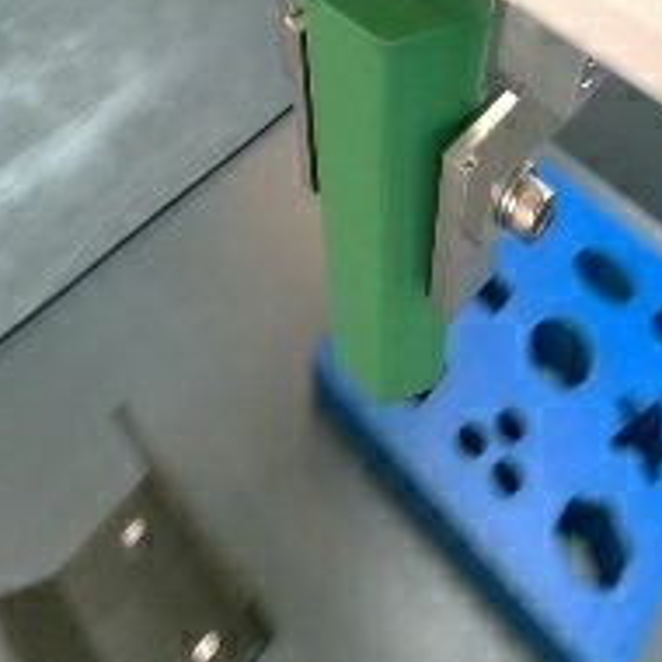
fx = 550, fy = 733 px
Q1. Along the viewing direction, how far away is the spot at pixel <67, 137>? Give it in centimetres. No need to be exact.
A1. 45 cm.

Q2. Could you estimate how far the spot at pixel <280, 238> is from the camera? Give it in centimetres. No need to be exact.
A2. 47 cm.

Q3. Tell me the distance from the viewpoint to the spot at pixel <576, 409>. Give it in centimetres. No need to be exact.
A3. 34 cm.

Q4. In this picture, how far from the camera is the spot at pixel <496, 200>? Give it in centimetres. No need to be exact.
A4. 11 cm.

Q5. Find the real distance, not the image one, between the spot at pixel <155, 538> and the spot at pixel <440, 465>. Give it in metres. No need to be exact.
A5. 0.19 m.

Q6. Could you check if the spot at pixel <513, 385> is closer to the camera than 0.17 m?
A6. No.

